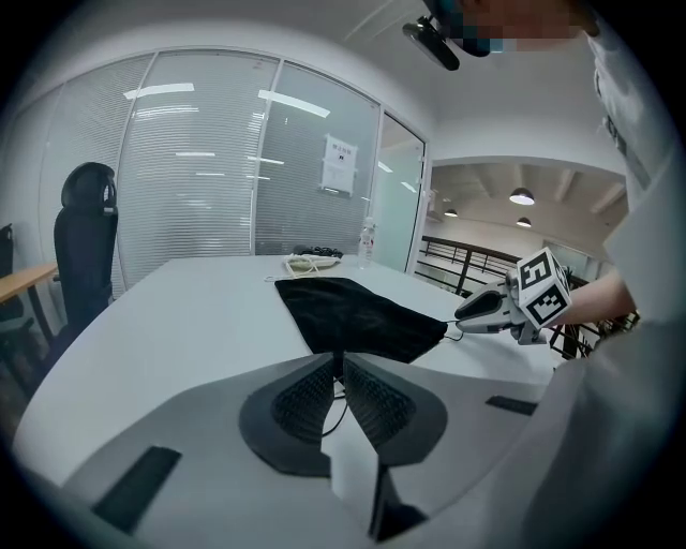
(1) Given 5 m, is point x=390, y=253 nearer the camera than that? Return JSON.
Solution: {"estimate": true}
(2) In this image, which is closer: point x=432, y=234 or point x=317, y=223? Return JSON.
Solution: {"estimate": "point x=317, y=223"}
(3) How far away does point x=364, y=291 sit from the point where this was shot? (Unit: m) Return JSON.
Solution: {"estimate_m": 0.44}
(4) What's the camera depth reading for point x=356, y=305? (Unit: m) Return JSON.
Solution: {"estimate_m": 0.36}
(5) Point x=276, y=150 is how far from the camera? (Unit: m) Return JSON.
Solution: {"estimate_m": 1.00}
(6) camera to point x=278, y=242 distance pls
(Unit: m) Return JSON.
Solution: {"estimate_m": 1.27}
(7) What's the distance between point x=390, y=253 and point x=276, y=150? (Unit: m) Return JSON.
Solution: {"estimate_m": 1.87}
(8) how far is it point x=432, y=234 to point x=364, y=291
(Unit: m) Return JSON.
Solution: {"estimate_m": 3.60}
